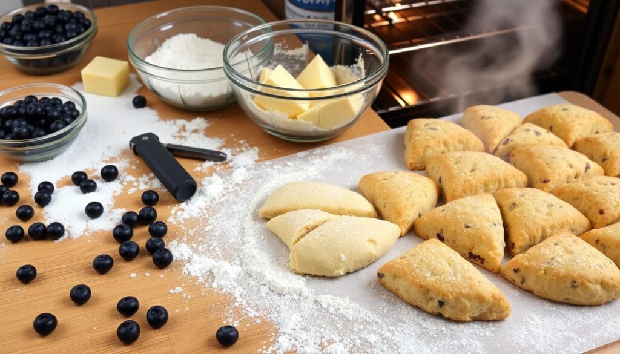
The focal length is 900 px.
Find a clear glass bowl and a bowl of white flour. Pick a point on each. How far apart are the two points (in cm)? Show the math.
Clear glass bowl: at (294, 55), depth ≈ 100.5 cm
Bowl of white flour: at (189, 54), depth ≈ 100.3 cm
Difference in the image plane ≈ 11.8 cm
Depth difference = 100.5 − 100.3 = 0.2 cm
Straight-line distance = √(difference in the image plane² + depth difference²) = √(11.8² + 0.2²) = 11.8 cm
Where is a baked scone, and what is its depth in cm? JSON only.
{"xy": [442, 283], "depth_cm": 74.7}
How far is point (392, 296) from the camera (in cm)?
77.1
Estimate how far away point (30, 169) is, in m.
0.89
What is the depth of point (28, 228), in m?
0.82
